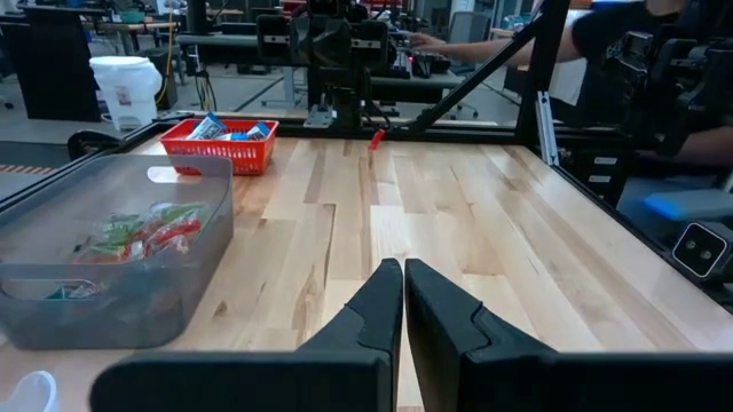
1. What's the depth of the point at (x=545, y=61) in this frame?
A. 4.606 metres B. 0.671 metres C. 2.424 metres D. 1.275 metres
B
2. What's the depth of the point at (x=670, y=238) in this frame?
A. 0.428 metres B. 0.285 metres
A
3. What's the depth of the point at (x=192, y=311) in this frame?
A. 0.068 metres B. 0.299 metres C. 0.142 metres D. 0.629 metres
B
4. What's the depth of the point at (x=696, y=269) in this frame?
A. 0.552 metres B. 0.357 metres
B
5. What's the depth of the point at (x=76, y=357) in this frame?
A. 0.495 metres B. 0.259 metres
B
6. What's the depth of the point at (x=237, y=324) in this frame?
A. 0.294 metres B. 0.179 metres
A
